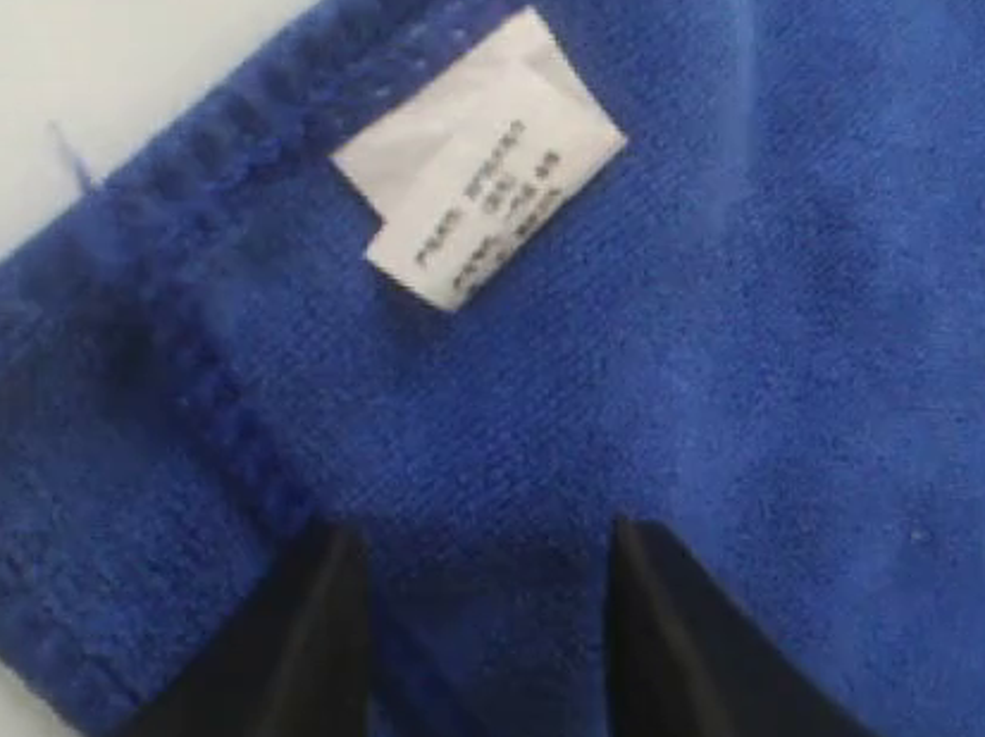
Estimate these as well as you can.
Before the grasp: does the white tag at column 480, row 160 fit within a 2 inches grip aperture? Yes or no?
Yes.
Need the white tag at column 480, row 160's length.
Roughly 1.1 inches.
